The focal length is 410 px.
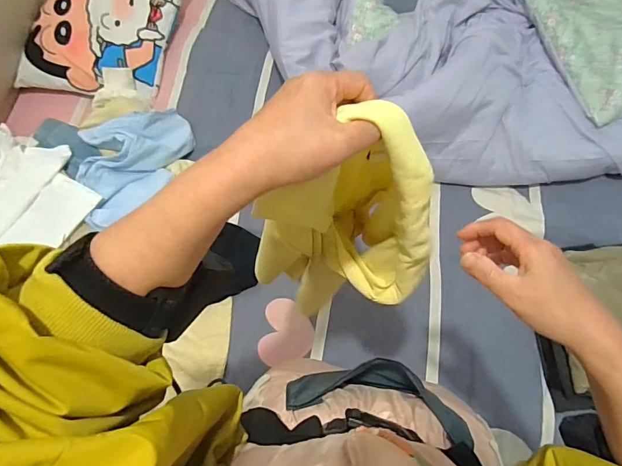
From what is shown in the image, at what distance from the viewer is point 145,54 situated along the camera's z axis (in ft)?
3.73

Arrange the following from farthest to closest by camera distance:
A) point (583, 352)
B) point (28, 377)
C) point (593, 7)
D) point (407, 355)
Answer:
point (593, 7) > point (407, 355) > point (583, 352) > point (28, 377)

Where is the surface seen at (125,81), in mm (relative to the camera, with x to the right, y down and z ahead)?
(-480, -403, 1114)

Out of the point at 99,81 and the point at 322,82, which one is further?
the point at 99,81

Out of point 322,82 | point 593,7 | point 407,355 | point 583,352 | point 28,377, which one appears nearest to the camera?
point 28,377

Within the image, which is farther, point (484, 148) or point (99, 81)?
point (99, 81)

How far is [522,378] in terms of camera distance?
0.82 metres

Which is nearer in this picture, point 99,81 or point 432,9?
point 432,9

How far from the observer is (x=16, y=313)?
0.741ft

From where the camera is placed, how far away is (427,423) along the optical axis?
43.1 cm

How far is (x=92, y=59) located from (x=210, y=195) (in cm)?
110.3

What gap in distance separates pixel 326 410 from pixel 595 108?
2.971ft

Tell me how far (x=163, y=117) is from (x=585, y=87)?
101.2cm

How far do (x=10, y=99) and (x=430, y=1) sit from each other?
44.87 inches

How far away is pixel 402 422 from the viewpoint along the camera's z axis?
42.1 cm

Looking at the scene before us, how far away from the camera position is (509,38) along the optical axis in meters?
0.92

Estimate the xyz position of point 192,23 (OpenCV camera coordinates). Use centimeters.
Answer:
(-34.5, -62.4, 121.8)

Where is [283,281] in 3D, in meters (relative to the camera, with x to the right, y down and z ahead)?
(-0.055, 0.104, 0.951)

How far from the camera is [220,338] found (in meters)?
0.93

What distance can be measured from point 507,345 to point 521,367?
0.05m

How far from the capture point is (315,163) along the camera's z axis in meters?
0.25

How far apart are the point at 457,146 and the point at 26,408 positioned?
2.860 ft

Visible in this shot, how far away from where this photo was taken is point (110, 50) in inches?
43.88
